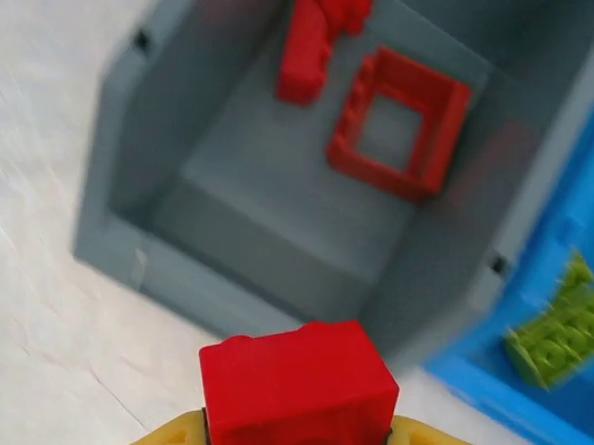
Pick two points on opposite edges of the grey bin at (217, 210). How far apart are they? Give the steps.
True size ≈ 17.5 cm
Opposite edges: (87, 181), (555, 181)
Size in pixels = 555 - 87 = 468 px
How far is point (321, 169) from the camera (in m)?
0.27
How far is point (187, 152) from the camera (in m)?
0.24
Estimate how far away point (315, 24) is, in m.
0.24
